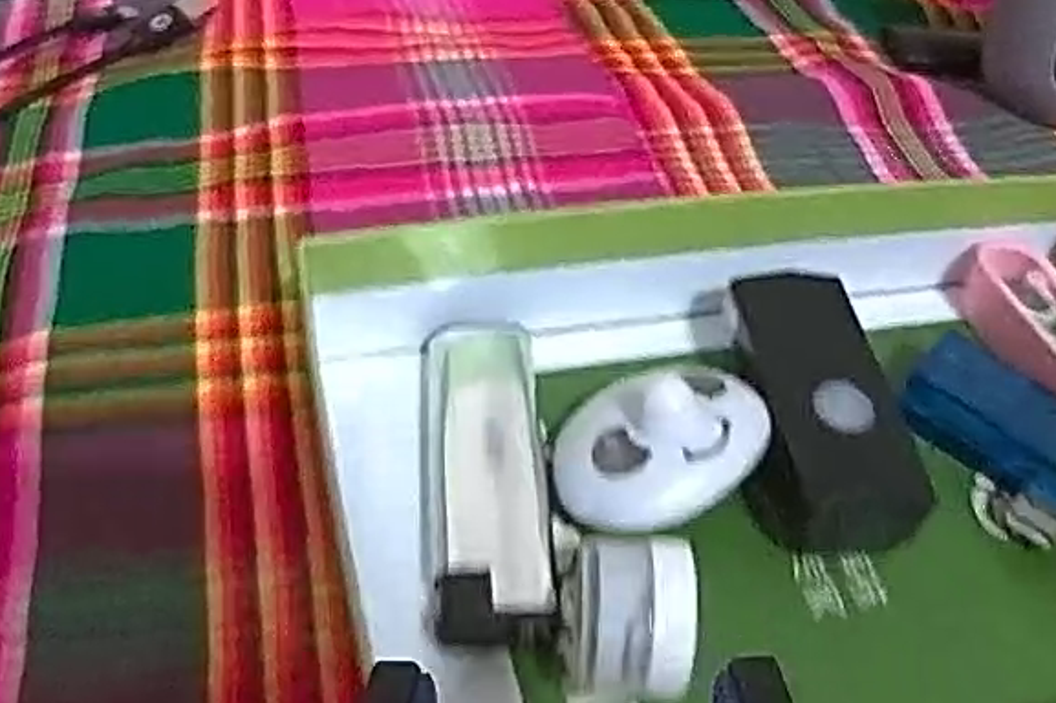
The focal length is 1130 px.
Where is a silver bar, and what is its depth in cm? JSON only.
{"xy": [485, 469], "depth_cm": 21.6}
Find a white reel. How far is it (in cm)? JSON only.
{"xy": [632, 616], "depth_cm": 18.1}
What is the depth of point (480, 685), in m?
0.194
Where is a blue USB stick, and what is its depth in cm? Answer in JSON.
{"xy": [1007, 432], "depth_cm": 23.1}
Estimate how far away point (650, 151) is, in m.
0.318
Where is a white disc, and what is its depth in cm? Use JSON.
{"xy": [659, 442], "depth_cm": 21.0}
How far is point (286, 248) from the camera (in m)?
0.273
